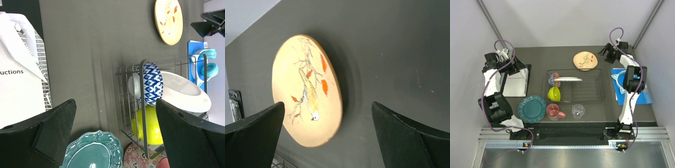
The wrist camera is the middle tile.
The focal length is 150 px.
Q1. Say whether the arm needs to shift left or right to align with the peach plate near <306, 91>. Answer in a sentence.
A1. Relative to the gripper, the peach plate near <306, 91> is on the left.

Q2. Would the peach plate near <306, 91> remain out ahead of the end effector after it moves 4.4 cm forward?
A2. Yes

